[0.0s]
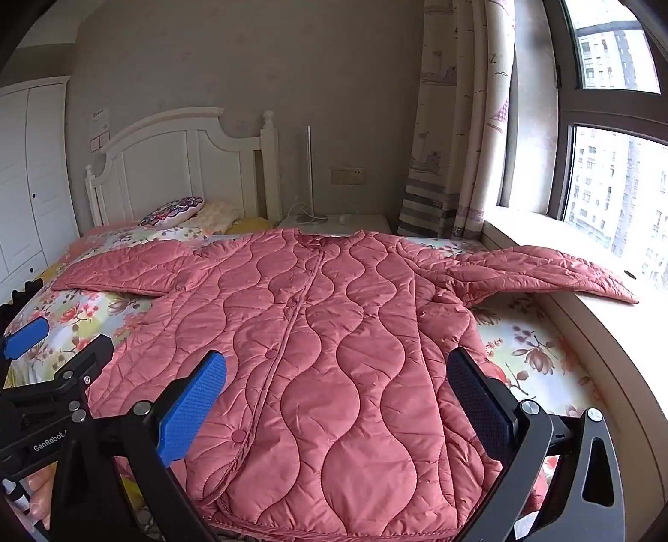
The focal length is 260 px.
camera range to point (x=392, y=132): 117.0 cm
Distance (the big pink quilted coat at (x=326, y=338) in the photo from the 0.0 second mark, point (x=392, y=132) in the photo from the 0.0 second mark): 118.9 cm
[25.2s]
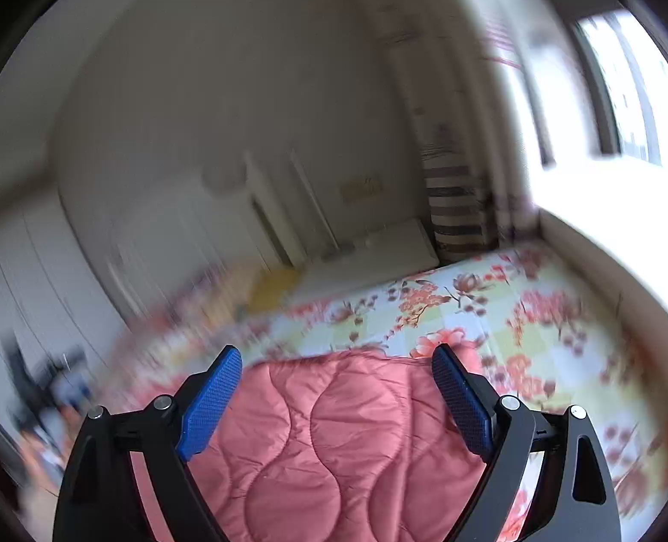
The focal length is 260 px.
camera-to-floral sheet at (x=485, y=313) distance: 31.5 cm
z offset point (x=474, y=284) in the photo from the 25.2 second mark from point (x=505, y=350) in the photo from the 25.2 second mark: 12.6 cm
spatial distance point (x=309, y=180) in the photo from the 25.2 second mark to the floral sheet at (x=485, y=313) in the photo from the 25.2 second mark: 95.2 cm
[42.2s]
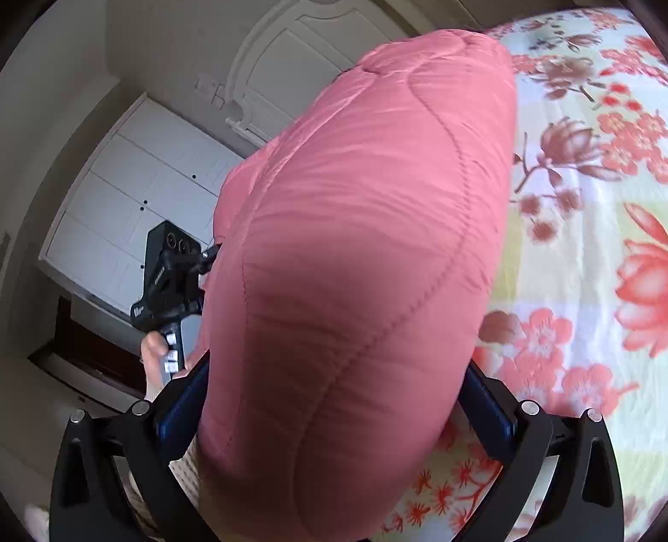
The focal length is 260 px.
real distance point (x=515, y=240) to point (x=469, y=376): 8.2 cm
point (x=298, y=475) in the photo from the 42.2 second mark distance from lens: 6.4 cm
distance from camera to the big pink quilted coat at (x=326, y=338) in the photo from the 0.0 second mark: 32.3 cm
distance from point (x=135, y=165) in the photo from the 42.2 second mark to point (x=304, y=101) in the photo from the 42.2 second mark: 156.9 cm
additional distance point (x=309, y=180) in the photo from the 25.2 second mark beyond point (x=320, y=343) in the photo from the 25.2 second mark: 67.4 cm
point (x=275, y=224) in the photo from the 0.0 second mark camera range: 134.4 cm
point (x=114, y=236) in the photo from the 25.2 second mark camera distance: 138.4 cm
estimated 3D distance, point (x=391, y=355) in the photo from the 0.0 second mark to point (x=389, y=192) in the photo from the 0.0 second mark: 117.5 cm
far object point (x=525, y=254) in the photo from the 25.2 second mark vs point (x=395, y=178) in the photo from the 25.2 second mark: Point (x=395, y=178) in the photo from the 25.2 second mark
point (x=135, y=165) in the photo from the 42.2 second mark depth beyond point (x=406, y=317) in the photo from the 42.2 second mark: 159.8 cm
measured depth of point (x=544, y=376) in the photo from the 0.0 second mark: 25.3 cm
